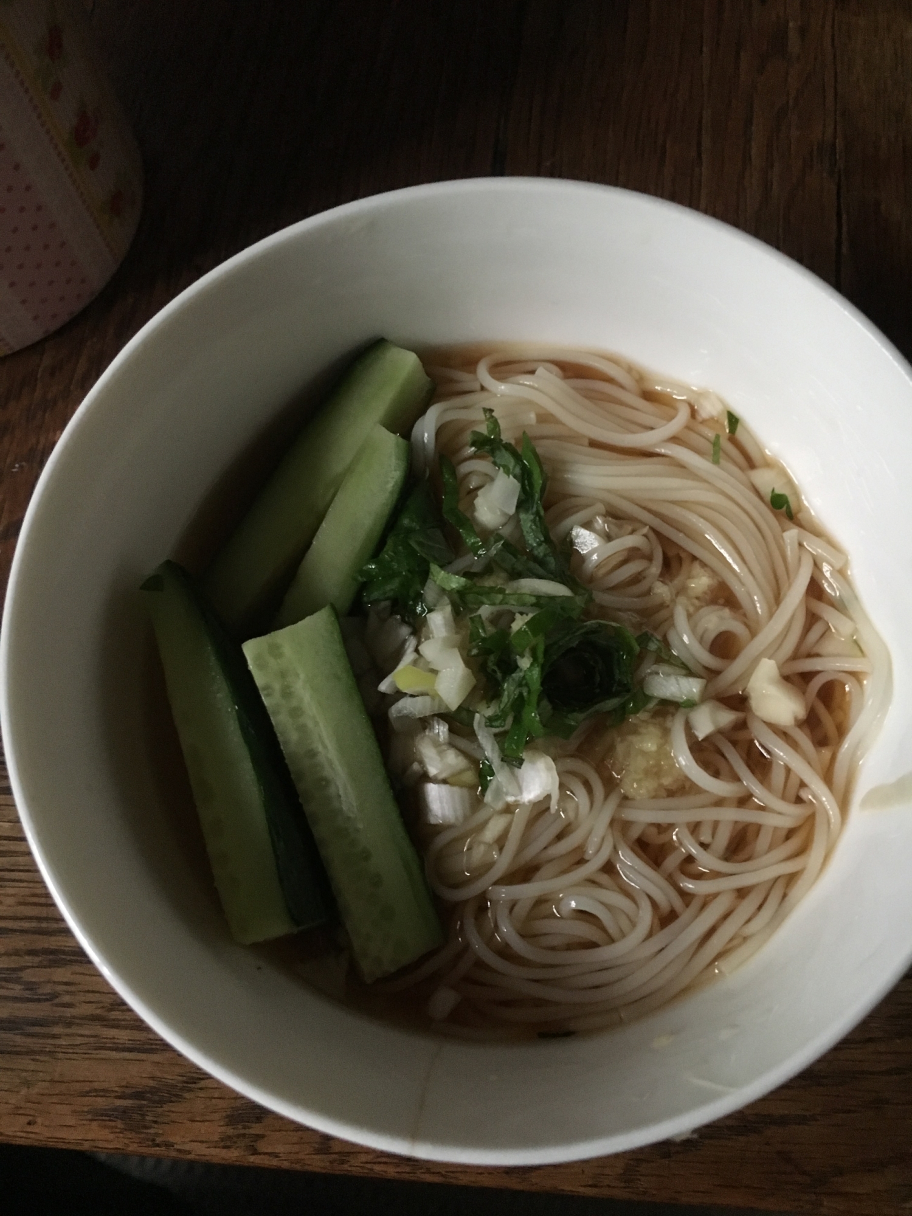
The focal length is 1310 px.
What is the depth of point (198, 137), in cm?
28.7
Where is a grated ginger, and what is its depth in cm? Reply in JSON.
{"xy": [646, 757], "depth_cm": 24.6}
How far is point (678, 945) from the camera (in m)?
0.24
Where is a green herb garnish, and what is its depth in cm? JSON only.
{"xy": [534, 628], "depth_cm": 23.1}
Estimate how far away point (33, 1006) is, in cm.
22.9
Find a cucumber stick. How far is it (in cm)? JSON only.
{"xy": [233, 770], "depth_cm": 22.4}
